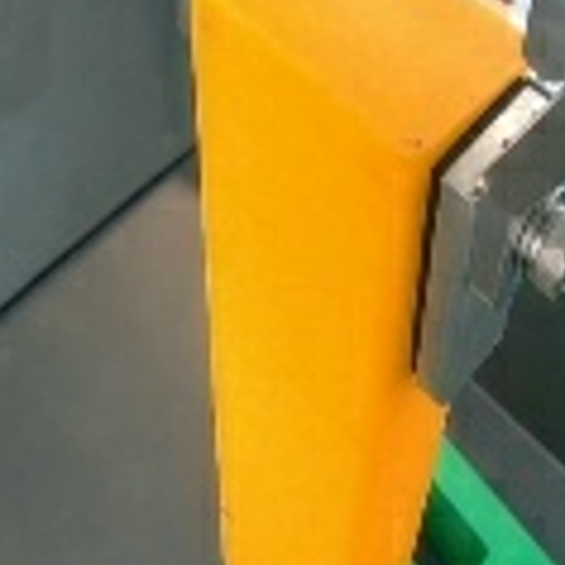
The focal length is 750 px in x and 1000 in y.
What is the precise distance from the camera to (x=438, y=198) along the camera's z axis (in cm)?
11.5

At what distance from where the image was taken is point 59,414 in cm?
49.8

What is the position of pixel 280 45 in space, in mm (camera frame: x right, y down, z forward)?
(0, -27, 121)

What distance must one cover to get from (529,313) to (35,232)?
35.4cm

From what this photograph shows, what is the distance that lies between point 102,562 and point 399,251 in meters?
0.37

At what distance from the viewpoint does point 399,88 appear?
116mm

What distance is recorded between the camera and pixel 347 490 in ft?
0.51

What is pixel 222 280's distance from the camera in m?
0.16

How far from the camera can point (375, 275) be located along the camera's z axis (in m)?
0.12

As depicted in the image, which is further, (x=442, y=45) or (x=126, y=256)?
(x=126, y=256)

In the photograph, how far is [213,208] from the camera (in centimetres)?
15.2

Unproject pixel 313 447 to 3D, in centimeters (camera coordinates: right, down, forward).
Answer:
(0.7, 2.7, 16.0)

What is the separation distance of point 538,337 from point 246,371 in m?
0.33

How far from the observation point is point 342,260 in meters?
0.13

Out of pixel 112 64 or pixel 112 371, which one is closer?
pixel 112 371

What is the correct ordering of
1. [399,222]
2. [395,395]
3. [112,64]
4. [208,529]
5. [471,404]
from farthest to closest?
[112,64] → [471,404] → [208,529] → [395,395] → [399,222]

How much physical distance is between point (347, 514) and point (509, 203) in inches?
2.90

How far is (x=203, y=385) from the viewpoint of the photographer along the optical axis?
19.89 inches

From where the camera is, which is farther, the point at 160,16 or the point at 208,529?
the point at 160,16

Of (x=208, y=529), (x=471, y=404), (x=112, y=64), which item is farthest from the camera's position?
(x=112, y=64)

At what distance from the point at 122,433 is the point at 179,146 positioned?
0.675 ft

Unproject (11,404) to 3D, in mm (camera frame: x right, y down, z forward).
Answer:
(-182, 62, 505)

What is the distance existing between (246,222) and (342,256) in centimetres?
2.5
